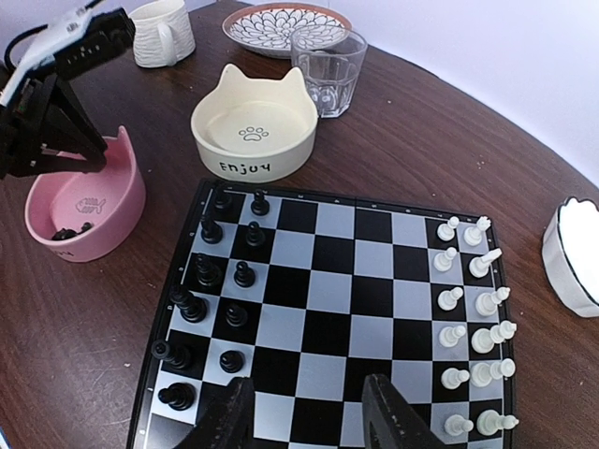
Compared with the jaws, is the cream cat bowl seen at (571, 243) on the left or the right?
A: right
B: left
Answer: A: right
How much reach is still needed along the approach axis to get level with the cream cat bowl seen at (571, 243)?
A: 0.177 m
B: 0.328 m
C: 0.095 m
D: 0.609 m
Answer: A: 0.177 m
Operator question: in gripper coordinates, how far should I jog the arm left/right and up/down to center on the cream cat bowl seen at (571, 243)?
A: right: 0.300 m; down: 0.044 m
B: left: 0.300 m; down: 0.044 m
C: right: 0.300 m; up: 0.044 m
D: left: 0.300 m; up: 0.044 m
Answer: A: right: 0.300 m; down: 0.044 m
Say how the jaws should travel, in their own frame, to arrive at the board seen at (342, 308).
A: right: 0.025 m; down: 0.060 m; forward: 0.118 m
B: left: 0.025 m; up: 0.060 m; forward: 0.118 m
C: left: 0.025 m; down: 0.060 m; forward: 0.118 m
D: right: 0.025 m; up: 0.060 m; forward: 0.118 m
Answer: A: right: 0.025 m; down: 0.060 m; forward: 0.118 m
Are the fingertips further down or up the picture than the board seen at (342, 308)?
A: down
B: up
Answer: A: down
